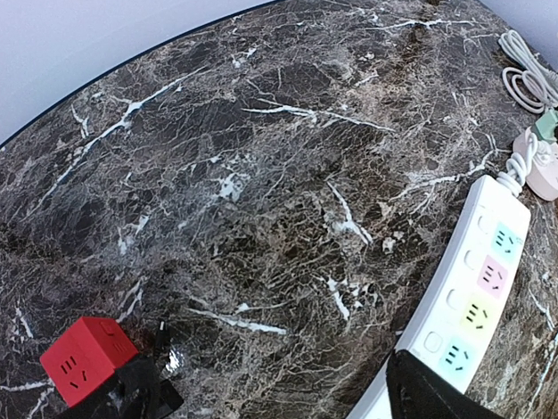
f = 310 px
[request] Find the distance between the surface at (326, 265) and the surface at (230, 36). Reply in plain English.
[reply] Straight-line distance, the surface at (326, 265) to the surface at (230, 36): 12.6 inches.
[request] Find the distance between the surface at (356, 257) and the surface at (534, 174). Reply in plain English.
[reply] Straight-line distance, the surface at (356, 257) to the surface at (534, 174): 11.0 inches.
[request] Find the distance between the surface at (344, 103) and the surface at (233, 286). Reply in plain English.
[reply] Straight-line distance, the surface at (344, 103) to the surface at (233, 286): 9.1 inches.
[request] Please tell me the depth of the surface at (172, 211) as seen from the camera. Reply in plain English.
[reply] The surface at (172, 211) sits 10.9 inches from the camera.
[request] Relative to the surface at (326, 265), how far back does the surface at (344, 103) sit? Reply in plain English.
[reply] How much farther the surface at (344, 103) is than the surface at (326, 265) from the camera: 2.6 inches.
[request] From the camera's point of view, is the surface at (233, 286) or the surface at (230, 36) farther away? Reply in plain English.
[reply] Of the surface at (230, 36) and the surface at (233, 286), the more distant from the viewpoint is the surface at (230, 36).
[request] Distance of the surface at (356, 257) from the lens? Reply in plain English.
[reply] The z-distance from the camera to the surface at (356, 257) is 10.6 inches.
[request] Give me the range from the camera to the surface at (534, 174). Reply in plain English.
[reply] Looking through the camera, the surface at (534, 174) is about 11.8 inches away.
